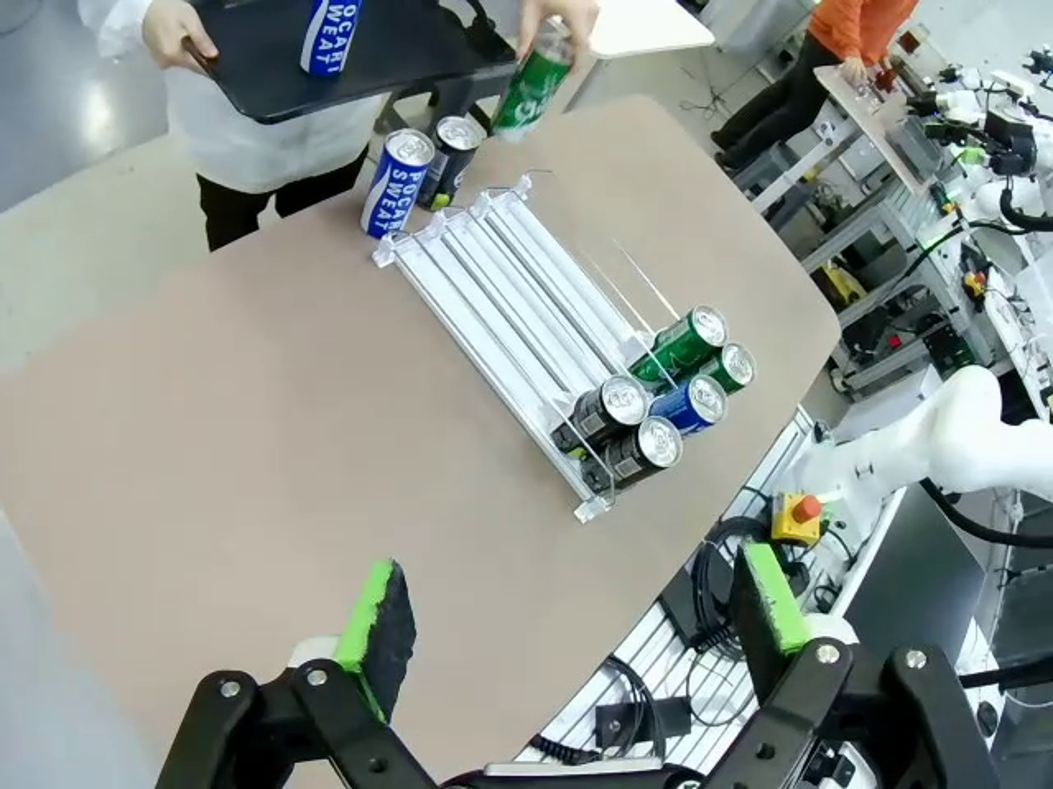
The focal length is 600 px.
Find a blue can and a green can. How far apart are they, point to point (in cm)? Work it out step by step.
Blue can: at (696, 403), depth ≈ 57.7 cm
Green can: at (543, 73), depth ≈ 59.5 cm
Difference in the image plane ≈ 39.7 cm
Depth difference = 59.5 - 57.7 = 1.8 cm
Total distance = sqrt(difference in the image plane^2 + depth difference^2) = sqrt(39.7^2 + 1.8^2) = 39.7 cm
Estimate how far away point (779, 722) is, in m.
0.077
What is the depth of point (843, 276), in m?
2.320
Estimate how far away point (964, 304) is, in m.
1.742
